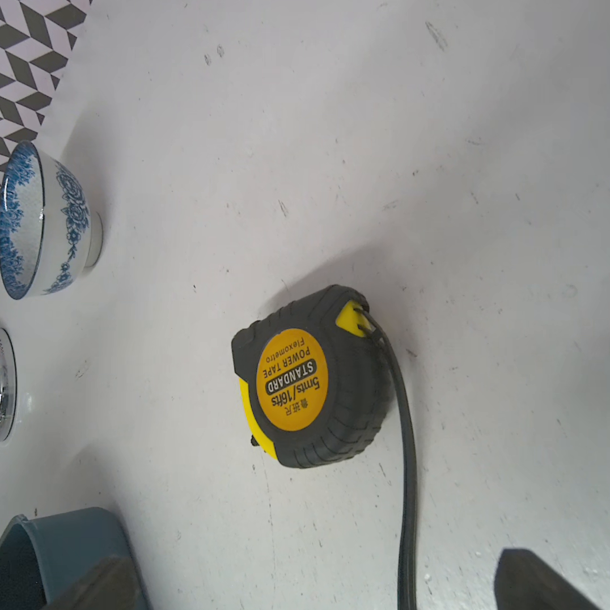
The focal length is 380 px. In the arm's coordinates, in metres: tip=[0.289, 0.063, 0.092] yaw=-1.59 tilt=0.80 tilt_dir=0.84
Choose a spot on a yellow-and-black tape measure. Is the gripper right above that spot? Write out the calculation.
Yellow-and-black tape measure: at (306, 377)
Spot straight below the gripper: (418, 487)
Gap right in the picture ≈ -0.035 m
Gap up in the picture ≈ 0.041 m
Picture right, in the arm's axes = (cos(yaw), sin(yaw)) = (cos(-1.59), sin(-1.59)) = (-0.019, -1.000)
Picture up, in the arm's axes = (-sin(yaw), cos(yaw)) = (1.000, -0.019)
Move = gap right · picture right + gap up · picture up = -0.035 · (-0.019, -1.000) + 0.041 · (1.000, -0.019) = (0.042, 0.034) m
New position = tip + move = (0.289, 0.063) + (0.042, 0.034) = (0.331, 0.097) m
Distance to move = √(0.042² + 0.034²) = 0.054 m
Lined up (within 0.02 m)? 0.054 ≥ 0.02, so no
